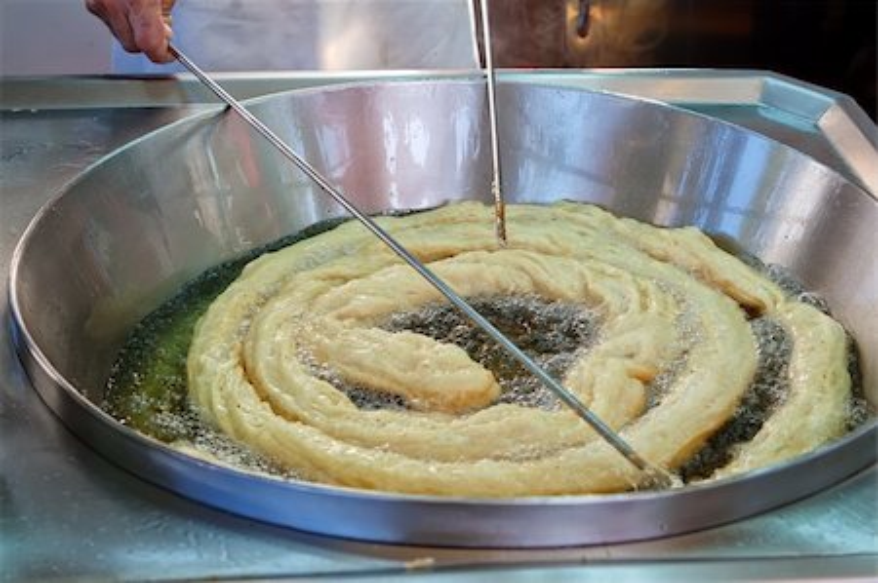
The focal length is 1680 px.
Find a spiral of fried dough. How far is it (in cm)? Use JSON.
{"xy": [457, 390], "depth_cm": 121.7}
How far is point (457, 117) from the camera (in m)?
1.537
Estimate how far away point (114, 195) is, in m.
1.369
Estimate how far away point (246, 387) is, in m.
1.217
